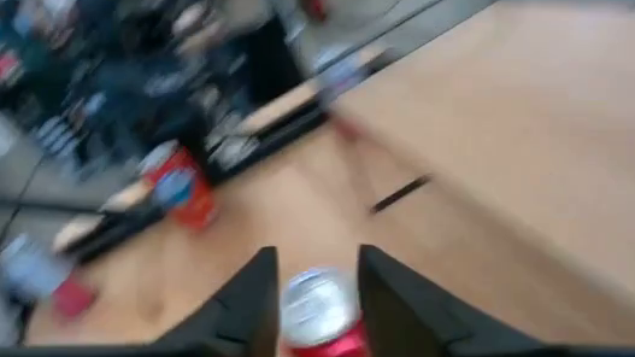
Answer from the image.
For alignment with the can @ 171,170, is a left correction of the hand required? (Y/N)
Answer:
Y.
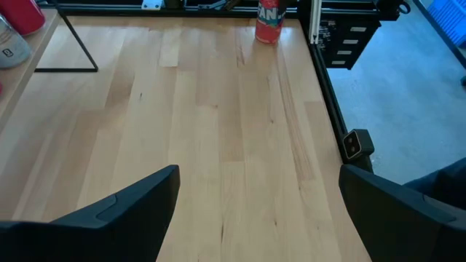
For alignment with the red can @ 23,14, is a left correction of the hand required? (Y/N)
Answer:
Y.
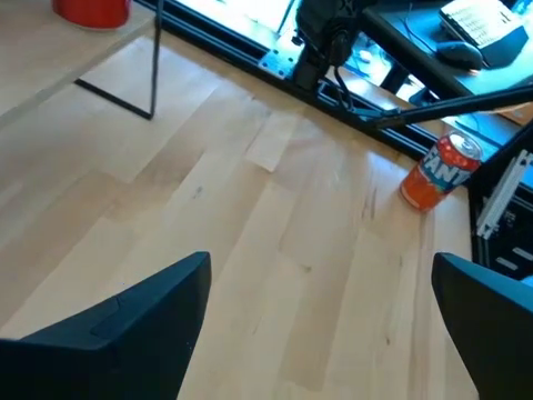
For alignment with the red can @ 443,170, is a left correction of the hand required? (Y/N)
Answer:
N.
